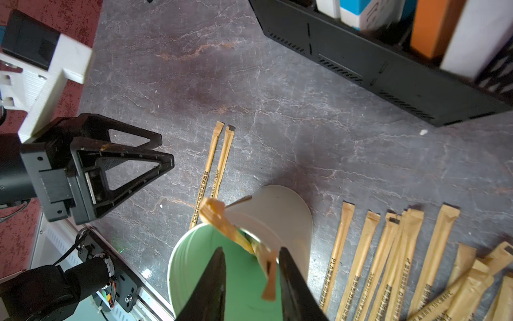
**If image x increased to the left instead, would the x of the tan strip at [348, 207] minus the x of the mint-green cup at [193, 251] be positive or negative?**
Negative

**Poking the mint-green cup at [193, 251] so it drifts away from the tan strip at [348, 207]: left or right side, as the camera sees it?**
Right

